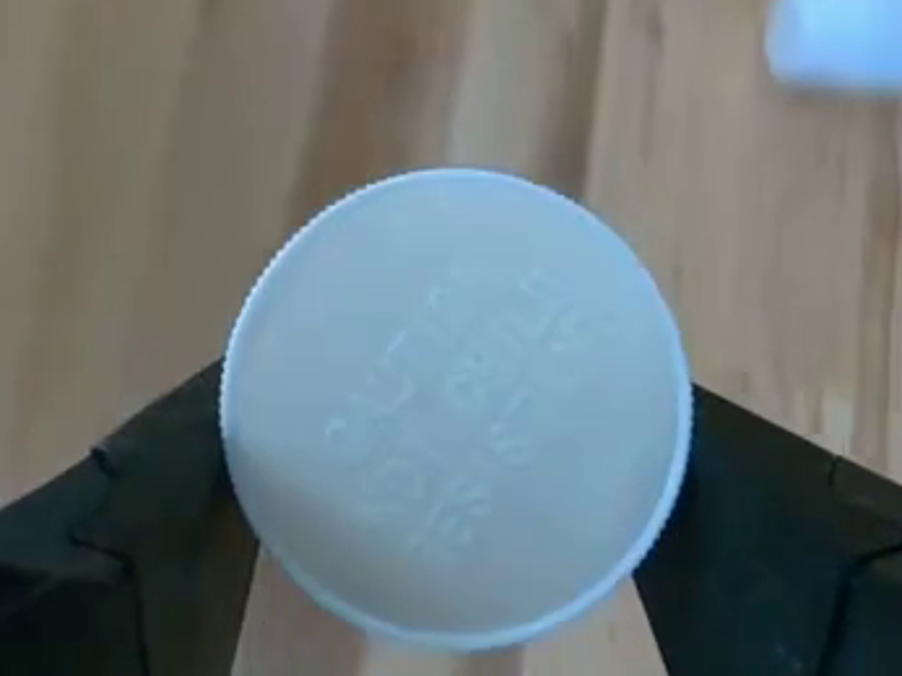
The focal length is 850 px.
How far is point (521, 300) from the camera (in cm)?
8.0
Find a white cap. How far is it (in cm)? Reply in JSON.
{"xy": [456, 375], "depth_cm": 7.9}
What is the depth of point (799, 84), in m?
0.269
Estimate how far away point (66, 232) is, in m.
0.257
